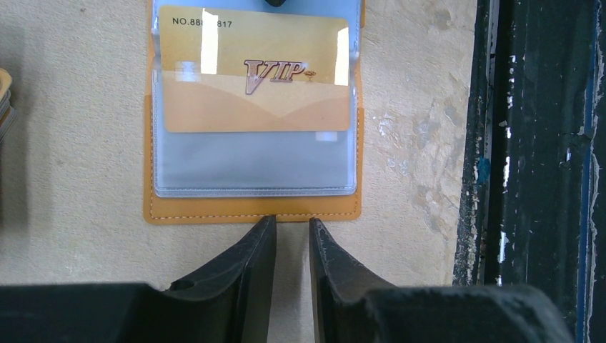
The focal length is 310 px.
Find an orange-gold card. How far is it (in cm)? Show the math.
Pixel: (255, 64)
Edges: (162, 68), (349, 68)
Span in pixels = 349 - 162 = 187 px
Physical span: about 8.5 cm
Depth = focal length * physical span / span in pixels = 310 * 8.5 / 187 = 14.1 cm
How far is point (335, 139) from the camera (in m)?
0.150
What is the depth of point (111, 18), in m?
0.138
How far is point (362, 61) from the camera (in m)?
0.168
